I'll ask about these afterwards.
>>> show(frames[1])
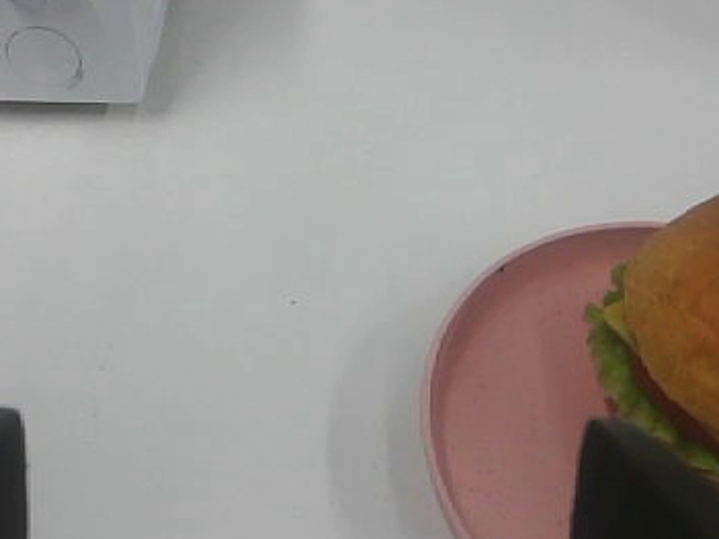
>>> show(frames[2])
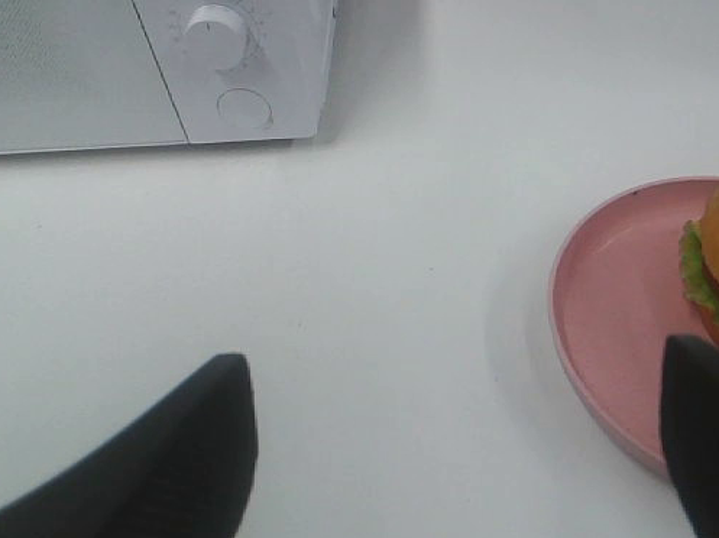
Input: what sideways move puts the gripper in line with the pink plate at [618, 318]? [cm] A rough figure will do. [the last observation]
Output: Right: 10 centimeters
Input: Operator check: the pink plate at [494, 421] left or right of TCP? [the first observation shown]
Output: Right
